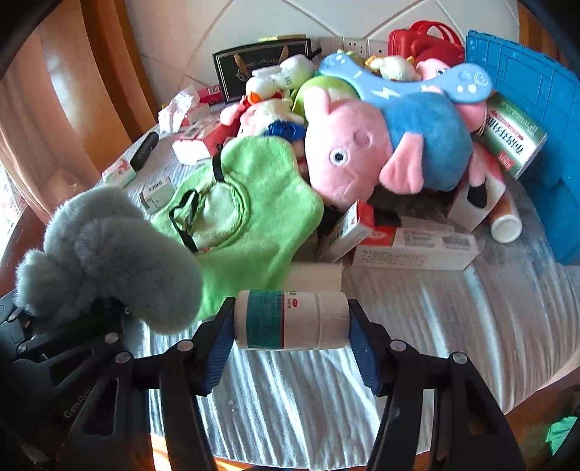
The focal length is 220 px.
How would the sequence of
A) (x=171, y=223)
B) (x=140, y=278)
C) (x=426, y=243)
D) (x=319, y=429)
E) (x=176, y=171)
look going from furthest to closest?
(x=176, y=171) → (x=171, y=223) → (x=426, y=243) → (x=319, y=429) → (x=140, y=278)

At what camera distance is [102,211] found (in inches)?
3.61

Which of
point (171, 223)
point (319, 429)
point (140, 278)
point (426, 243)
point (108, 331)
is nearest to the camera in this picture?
point (108, 331)

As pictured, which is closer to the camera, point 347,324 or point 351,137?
point 347,324

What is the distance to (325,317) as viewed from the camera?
4.08 inches

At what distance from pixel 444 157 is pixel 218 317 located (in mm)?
211

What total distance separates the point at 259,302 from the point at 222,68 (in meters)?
0.67

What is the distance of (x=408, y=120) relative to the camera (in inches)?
6.08

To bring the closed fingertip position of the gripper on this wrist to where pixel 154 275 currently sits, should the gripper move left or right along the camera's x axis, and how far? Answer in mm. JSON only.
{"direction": "left", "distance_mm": 71}

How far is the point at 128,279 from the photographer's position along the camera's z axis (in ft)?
0.30

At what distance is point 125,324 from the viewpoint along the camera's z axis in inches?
3.35

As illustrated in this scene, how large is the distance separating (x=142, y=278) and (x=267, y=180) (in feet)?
0.51

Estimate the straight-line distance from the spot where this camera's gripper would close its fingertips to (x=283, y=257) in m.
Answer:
0.05

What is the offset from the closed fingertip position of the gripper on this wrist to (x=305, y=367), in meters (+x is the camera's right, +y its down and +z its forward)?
(0.012, 0.068, 0.040)

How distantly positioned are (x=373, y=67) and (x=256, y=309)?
0.33m

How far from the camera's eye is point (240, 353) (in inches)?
7.11

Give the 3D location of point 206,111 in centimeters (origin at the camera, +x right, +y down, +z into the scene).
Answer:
(-22.0, -35.4, 48.2)

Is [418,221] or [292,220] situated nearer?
[292,220]

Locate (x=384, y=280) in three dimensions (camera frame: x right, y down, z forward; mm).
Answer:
(94, 35, 205)

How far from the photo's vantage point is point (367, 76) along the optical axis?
22.1cm

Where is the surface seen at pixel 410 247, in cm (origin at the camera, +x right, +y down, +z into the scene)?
(10.8, 0.2, 17.9)

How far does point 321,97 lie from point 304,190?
90 mm

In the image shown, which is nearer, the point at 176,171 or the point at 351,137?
the point at 351,137

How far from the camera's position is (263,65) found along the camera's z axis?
47.4cm

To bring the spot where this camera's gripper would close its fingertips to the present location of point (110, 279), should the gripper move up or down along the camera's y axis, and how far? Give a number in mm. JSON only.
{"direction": "up", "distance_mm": 19}

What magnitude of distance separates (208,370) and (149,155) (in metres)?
0.57

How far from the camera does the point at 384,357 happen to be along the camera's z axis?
0.07 meters
